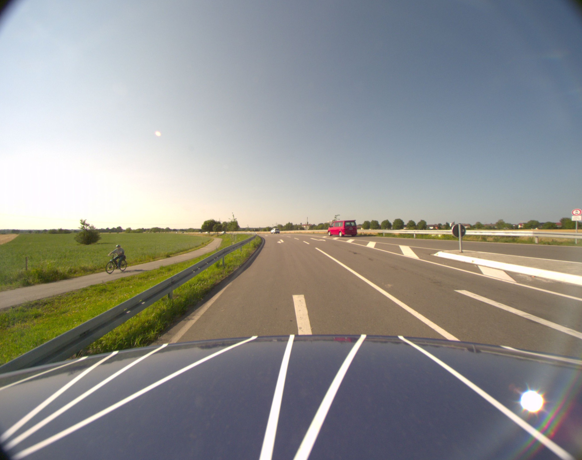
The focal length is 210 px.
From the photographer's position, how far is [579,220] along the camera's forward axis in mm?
18673

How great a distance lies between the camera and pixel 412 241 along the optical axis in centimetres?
1727

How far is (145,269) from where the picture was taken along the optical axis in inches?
580

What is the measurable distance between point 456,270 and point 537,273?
1.78 m

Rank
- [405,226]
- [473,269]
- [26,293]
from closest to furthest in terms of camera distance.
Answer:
[473,269], [26,293], [405,226]

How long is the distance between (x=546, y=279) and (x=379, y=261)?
465cm

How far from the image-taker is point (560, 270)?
5.86 metres

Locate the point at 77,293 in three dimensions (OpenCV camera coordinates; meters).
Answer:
(-8.02, 2.37, 8.04)

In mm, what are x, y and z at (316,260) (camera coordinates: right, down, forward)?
(1229, 1443, 9940)

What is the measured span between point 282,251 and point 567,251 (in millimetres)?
14036

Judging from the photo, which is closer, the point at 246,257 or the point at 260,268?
the point at 260,268

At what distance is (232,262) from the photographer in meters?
9.53

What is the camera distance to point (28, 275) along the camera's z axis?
1045cm

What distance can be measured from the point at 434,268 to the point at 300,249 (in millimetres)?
8568

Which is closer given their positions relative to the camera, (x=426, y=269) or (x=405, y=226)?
(x=426, y=269)

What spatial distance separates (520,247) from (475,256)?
588 cm

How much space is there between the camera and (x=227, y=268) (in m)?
8.72

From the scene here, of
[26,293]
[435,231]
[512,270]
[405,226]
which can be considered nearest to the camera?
[512,270]

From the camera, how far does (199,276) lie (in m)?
5.94

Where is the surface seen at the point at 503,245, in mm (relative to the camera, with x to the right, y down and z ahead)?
(13106, 932, 12911)

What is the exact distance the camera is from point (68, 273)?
11.5 m

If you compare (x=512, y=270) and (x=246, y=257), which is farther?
(x=246, y=257)

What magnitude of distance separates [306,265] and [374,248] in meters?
6.82
